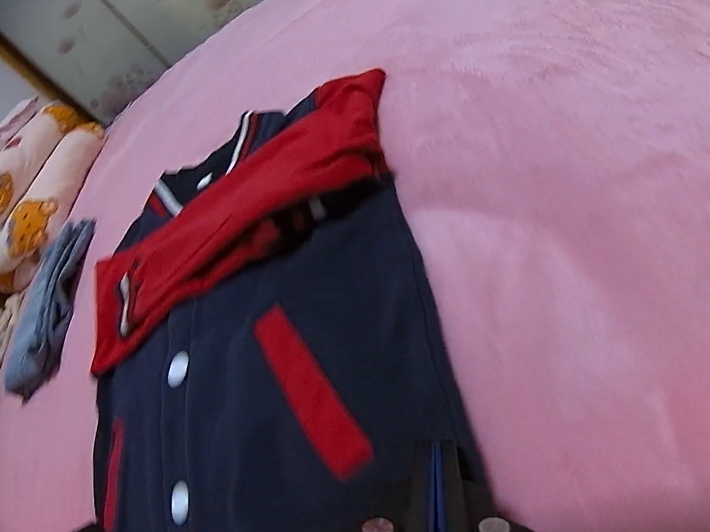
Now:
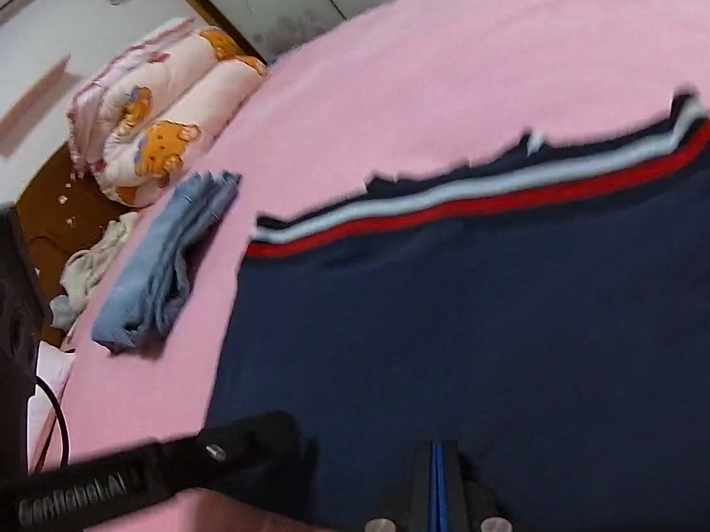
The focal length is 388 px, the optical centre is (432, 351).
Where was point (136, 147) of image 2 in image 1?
[7, 231]
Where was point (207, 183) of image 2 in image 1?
[70, 230]
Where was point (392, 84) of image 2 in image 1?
[191, 114]
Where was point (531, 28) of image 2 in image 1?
[286, 39]
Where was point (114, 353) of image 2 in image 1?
[26, 399]
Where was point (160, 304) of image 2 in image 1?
[51, 328]
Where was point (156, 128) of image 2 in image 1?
[21, 208]
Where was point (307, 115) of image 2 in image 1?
[137, 159]
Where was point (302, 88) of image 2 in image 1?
[133, 139]
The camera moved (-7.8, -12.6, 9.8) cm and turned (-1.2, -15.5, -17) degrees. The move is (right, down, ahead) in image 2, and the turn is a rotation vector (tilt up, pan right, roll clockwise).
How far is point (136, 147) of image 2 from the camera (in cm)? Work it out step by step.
Match in image 1: (7, 231)
Lens distortion: too large to triangulate
Estimated depth ~ 81.3 cm
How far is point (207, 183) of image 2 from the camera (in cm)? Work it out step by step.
Match in image 1: (70, 230)
Lens distortion: too large to triangulate
Estimated depth ~ 40.8 cm
